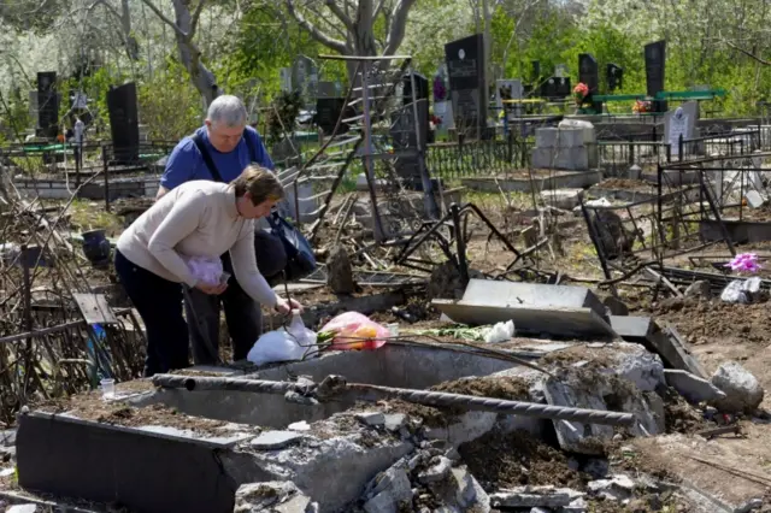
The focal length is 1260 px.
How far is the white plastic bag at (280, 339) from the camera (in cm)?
607.4
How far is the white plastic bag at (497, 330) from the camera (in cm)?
676.2
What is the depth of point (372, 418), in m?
4.949
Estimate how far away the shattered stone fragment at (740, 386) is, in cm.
677.3
